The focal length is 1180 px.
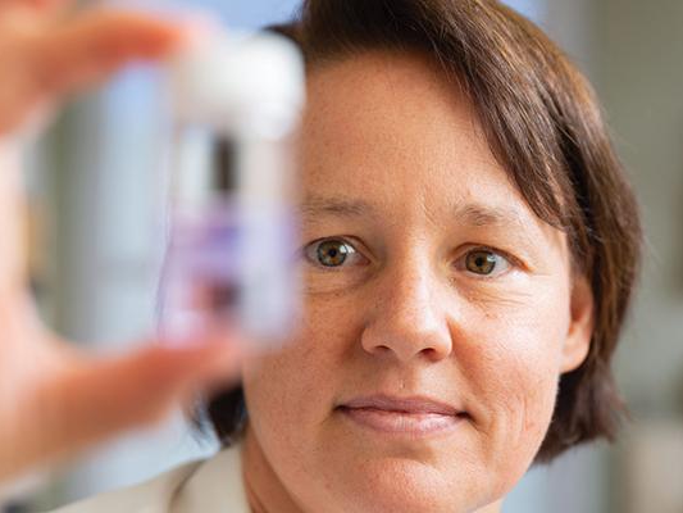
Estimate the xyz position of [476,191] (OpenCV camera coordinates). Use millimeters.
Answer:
(123, -59, 1073)

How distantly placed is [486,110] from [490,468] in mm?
333

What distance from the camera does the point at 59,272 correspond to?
11.1ft

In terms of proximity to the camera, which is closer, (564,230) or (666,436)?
(564,230)

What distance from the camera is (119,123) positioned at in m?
3.36

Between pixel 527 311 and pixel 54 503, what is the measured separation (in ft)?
7.89

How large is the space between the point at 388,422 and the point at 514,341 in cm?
15

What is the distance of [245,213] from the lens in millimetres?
557

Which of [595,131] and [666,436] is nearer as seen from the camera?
[595,131]

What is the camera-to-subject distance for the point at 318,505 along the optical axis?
1.09 m

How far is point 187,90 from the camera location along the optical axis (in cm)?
55

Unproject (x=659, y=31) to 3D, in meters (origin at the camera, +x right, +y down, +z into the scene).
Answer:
(1.07, -0.76, 3.96)

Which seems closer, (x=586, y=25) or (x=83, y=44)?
(x=83, y=44)

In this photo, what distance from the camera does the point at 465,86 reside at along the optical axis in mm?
1104

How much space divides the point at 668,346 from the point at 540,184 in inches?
115

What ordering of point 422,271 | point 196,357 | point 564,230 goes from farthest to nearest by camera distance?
point 564,230 > point 422,271 > point 196,357

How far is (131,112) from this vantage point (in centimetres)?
334

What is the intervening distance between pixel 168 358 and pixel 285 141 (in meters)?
0.12

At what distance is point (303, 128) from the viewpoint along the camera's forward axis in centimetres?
112

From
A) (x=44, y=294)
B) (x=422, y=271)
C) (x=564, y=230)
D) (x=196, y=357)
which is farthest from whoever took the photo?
(x=44, y=294)

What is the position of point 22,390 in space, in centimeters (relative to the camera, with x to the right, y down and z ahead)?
(-16, 7, 59)

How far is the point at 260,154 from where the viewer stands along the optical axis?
1.83 ft

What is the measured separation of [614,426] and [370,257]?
2.02ft
